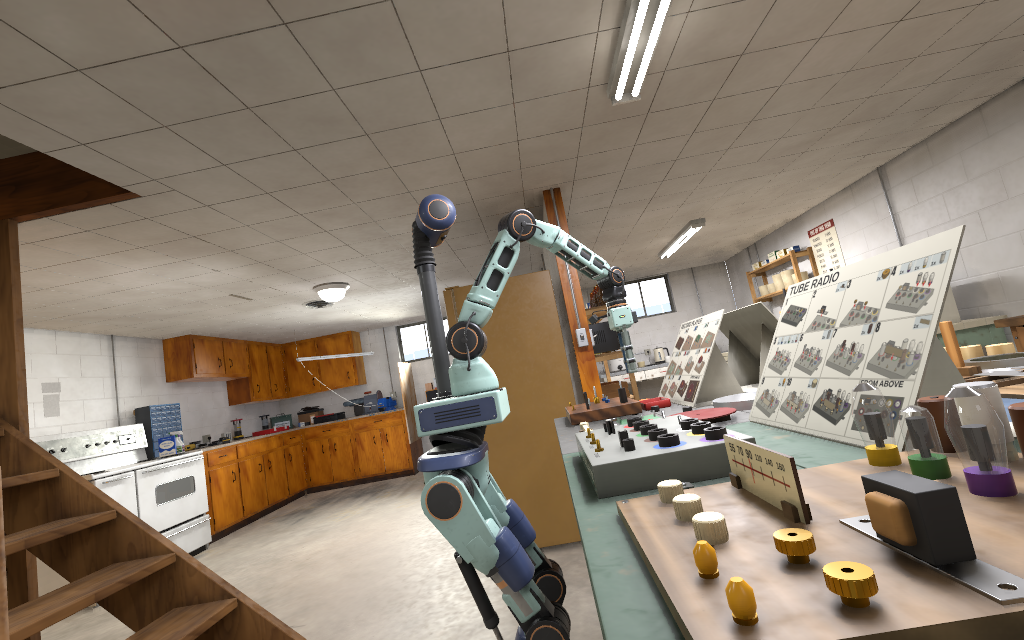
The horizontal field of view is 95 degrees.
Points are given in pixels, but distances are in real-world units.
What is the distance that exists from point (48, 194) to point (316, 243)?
4.201 feet

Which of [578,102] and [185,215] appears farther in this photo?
[185,215]

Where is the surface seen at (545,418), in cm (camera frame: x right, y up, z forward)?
(20.5, -60.4, 285.8)

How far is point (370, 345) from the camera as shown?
6.793 m

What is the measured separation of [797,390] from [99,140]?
91.40 inches

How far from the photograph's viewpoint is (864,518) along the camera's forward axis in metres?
0.379

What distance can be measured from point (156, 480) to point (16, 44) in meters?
3.736

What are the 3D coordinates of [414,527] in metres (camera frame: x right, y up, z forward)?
(-0.792, -1.686, 3.787)

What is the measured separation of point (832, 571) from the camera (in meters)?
0.280

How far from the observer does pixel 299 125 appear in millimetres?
1822

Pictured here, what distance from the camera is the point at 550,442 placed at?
9.319ft

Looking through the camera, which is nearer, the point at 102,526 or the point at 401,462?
the point at 102,526

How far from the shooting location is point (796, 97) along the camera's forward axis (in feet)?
7.683

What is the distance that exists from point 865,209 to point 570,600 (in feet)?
13.070

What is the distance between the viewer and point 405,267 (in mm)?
4084

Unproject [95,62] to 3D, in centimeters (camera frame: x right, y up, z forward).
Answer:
(-120.9, 74.8, 135.3)

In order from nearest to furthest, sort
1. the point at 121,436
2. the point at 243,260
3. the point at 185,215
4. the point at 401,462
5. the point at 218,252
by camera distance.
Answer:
the point at 185,215, the point at 218,252, the point at 243,260, the point at 121,436, the point at 401,462

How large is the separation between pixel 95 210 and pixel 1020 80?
4.903m

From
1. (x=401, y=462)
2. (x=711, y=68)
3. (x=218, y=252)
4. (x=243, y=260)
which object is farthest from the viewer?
(x=401, y=462)

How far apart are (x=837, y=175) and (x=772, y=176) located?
736mm

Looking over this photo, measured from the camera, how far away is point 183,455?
422.6cm

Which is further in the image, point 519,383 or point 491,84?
point 519,383

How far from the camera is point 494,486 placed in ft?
4.614
